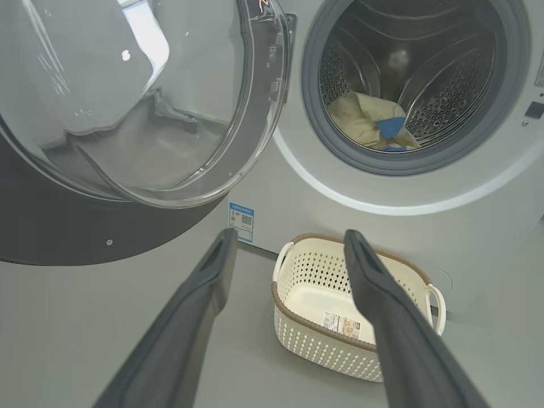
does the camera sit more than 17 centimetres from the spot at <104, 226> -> Yes
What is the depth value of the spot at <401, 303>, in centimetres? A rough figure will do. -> 6 centimetres
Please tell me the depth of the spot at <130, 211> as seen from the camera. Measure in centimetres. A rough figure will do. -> 33 centimetres
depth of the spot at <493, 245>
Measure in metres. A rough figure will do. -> 0.47 metres
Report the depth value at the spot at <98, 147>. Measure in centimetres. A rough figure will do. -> 25 centimetres
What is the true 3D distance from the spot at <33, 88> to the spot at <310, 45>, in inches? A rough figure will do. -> 15 inches
